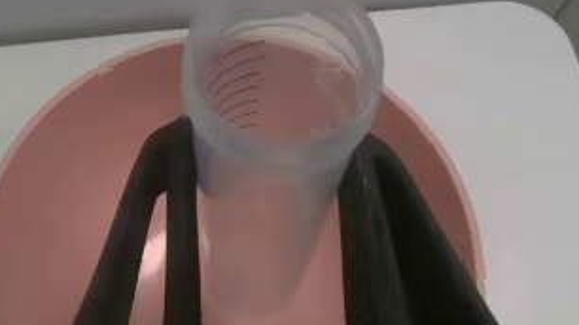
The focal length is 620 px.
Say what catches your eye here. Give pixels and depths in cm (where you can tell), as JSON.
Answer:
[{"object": "pink bowl", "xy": [23, 290], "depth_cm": 18.4}, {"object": "emptied tube", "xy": [280, 110]}]

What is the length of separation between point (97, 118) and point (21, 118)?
3.35 inches

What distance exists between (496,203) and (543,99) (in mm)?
60

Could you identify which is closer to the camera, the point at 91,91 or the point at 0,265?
the point at 0,265

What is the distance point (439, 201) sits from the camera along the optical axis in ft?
0.64

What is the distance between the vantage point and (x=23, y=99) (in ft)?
0.90

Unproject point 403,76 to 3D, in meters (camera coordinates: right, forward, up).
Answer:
(0.052, 0.295, 0.040)

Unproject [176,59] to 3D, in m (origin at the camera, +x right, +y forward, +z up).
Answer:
(-0.040, 0.212, 0.036)

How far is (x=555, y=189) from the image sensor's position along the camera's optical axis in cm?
27.7

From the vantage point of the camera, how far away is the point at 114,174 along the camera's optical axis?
224mm

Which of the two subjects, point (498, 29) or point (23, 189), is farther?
point (498, 29)

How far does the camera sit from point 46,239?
0.20m

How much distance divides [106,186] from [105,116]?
2.8 centimetres

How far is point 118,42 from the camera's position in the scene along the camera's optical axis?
11.52 inches

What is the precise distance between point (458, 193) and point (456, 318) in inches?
4.24

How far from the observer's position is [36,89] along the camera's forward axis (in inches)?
10.92

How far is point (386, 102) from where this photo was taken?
0.20 meters

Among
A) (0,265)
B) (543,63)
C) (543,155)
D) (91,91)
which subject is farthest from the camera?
(543,63)
